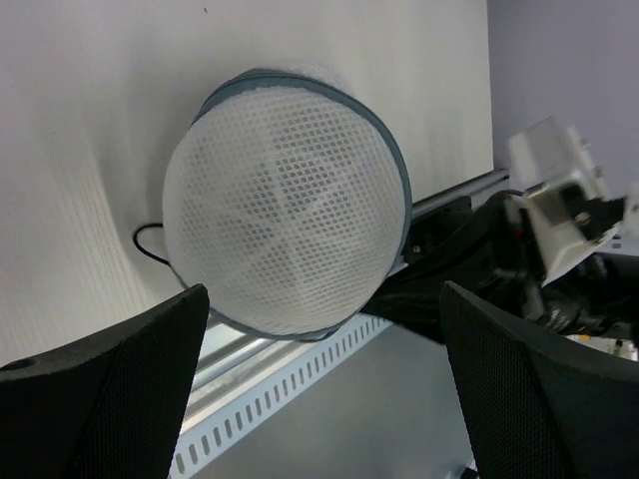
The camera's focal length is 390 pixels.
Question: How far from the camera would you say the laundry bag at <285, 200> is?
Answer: Approximately 0.221m.

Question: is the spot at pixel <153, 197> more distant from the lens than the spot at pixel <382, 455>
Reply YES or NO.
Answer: NO

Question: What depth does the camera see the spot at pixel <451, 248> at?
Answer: Maybe 0.246m.

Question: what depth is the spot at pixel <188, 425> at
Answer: 0.306m from the camera.

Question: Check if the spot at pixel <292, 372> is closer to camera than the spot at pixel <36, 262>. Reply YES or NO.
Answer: NO

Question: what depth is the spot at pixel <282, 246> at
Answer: 0.230m.

